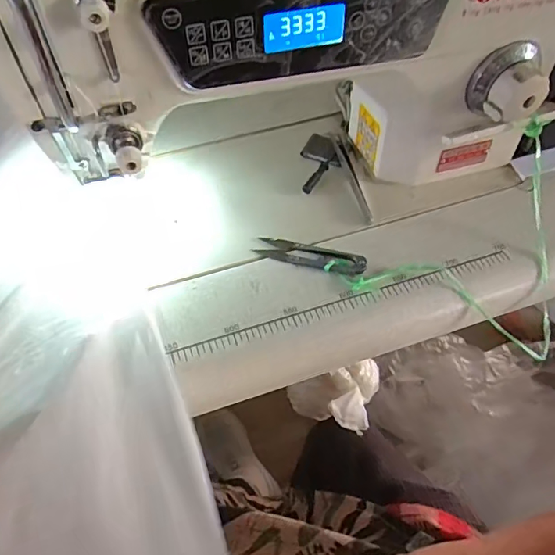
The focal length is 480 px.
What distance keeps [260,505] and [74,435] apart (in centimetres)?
46.8

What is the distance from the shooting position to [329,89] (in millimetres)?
526

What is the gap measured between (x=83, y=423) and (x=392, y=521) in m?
0.296

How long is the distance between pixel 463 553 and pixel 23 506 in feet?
0.836

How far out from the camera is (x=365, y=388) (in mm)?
545

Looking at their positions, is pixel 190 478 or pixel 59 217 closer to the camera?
pixel 190 478

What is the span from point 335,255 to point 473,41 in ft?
0.635

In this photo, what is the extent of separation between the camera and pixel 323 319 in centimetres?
38.6

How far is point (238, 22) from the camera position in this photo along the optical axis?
1.004 ft

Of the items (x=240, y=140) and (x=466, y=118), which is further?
(x=240, y=140)

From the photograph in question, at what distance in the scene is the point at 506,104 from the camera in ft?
1.258

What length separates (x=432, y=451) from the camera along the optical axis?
820mm

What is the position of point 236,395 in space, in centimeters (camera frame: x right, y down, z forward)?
(-3.1, 9.0, 36.7)

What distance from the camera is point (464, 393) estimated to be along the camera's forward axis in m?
0.792

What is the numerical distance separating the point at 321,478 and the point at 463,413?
33.7 cm

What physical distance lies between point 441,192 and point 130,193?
11.68 inches

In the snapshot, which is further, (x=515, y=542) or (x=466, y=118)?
(x=466, y=118)

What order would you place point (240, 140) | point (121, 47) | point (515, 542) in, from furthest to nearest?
1. point (240, 140)
2. point (121, 47)
3. point (515, 542)

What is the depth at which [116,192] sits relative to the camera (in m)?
0.464

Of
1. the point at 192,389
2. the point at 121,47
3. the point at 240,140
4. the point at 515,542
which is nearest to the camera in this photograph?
the point at 515,542

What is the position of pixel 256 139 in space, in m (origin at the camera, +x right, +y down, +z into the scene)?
(-0.023, -0.151, 0.528)

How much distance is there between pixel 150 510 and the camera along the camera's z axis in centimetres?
27.9

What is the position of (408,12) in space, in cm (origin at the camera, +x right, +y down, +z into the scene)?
(8.9, -18.0, 32.9)
